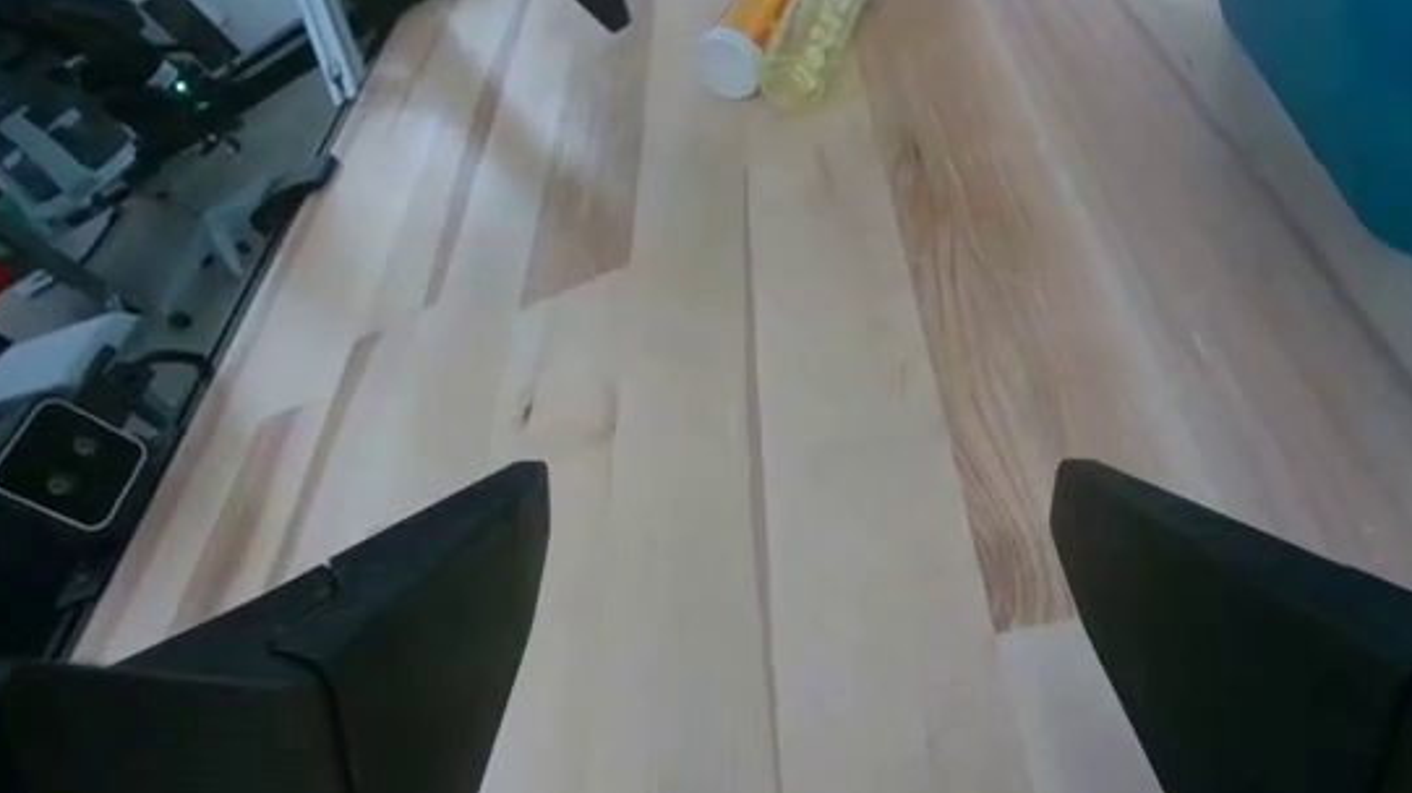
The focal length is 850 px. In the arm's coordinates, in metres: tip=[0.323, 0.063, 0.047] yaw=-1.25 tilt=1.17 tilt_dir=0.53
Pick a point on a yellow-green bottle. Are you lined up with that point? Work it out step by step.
Yellow-green bottle: pixel (810, 40)
Where the gripper would land if lowered vertically: (946, 677)
Error right in the picture ≈ -0.003 m
Error up in the picture ≈ 0.214 m
Picture right, in the arm's axes = (cos(yaw), sin(yaw)) = (cos(-1.25), sin(-1.25)) = (0.315, -0.949)
Picture up, in the arm's axes = (-sin(yaw), cos(yaw)) = (0.949, 0.315)
Move = error right × picture right + error up × picture up = -0.003 × (0.315, -0.949) + 0.214 × (0.949, 0.315) = (0.202, 0.070) m
Goal = tip + move = (0.323, 0.063) + (0.202, 0.070) = (0.525, 0.133) m
Distance to move = √(0.202² + 0.070²) = 0.214 m
Lined up (within 0.02 m)? 0.214 ≥ 0.02, so no
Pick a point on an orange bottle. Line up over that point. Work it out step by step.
Orange bottle: pixel (734, 43)
Where the gripper would land if lowered vertically: (946, 677)
Error right in the picture ≈ -0.027 m
Error up in the picture ≈ 0.214 m
Picture right, in the arm's axes = (cos(yaw), sin(yaw)) = (cos(-1.25), sin(-1.25)) = (0.315, -0.949)
Picture up, in the arm's axes = (-sin(yaw), cos(yaw)) = (0.949, 0.315)
Move = error right × picture right + error up × picture up = -0.027 × (0.315, -0.949) + 0.214 × (0.949, 0.315) = (0.195, 0.093) m
Goal = tip + move = (0.323, 0.063) + (0.195, 0.093) = (0.518, 0.156) m
Distance to move = √(0.195² + 0.093²) = 0.216 m
Already lined up (within 0.02 m)? 0.216 ≥ 0.02, so no
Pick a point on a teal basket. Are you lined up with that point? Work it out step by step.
Teal basket: pixel (1402, 56)
Where the gripper would land if lowered vertically: (946, 677)
Error right in the picture ≈ 0.092 m
Error up in the picture ≈ 0.049 m
Picture right, in the arm's axes = (cos(yaw), sin(yaw)) = (cos(-1.25), sin(-1.25)) = (0.315, -0.949)
Picture up, in the arm's axes = (-sin(yaw), cos(yaw)) = (0.949, 0.315)
Move = error right × picture right + error up × picture up = 0.092 × (0.315, -0.949) + 0.049 × (0.949, 0.315) = (0.075, -0.072) m
Goal = tip + move = (0.323, 0.063) + (0.075, -0.072) = (0.398, -0.009) m
Distance to move = √(0.075² + (-0.072)²) = 0.104 m
Lined up (within 0.02 m)? 0.104 ≥ 0.02, so no
